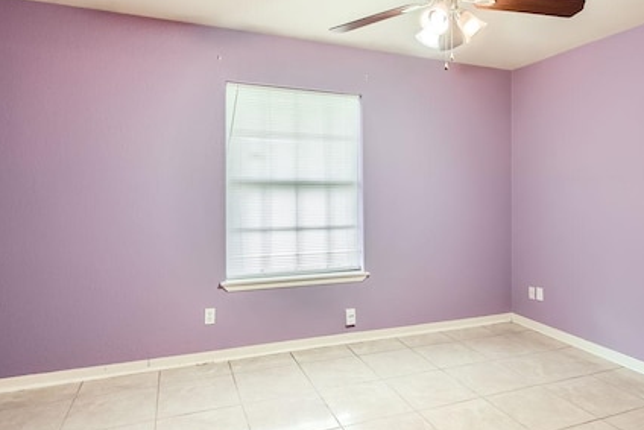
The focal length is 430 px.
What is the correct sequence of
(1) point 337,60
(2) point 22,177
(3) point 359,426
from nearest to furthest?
(3) point 359,426 → (2) point 22,177 → (1) point 337,60

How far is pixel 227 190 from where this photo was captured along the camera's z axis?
3.24 metres

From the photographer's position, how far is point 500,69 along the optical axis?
12.8 ft

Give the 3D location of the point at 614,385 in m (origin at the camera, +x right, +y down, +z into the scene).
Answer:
(1.90, 1.10, 2.68)

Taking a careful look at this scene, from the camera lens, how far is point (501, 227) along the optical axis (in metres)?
3.99

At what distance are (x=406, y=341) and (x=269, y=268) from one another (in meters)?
1.29

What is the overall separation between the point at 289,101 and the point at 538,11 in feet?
6.40

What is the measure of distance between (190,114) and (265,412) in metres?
2.02

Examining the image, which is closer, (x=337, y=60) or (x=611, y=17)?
(x=611, y=17)

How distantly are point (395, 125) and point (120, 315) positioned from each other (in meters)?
2.49

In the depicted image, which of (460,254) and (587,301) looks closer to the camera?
(587,301)

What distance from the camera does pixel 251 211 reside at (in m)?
3.31

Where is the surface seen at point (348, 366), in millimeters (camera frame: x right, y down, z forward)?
(205, 1066, 3112)

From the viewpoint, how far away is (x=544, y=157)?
11.9ft

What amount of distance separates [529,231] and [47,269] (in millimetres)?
3750

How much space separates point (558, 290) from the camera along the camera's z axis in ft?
11.6

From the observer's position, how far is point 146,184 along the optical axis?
308 centimetres

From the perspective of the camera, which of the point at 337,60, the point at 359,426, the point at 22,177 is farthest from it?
the point at 337,60

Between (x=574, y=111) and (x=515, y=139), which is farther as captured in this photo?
(x=515, y=139)

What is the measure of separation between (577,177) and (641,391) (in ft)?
5.21

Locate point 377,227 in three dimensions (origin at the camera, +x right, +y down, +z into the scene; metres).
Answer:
(0.48, 0.09, 3.60)

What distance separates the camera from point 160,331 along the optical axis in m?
3.15

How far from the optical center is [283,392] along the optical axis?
2761 millimetres
